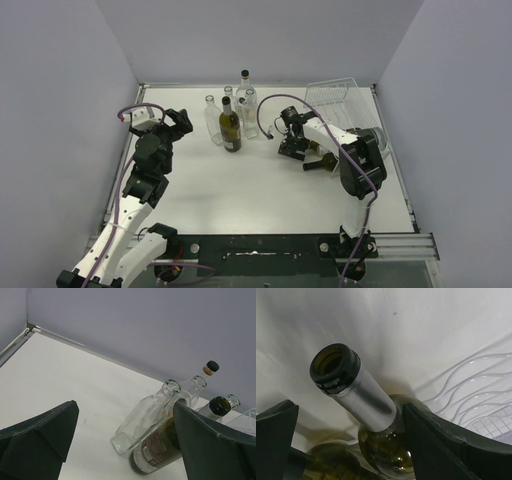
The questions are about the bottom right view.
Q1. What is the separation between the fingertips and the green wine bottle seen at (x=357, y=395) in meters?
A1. 0.030 m.

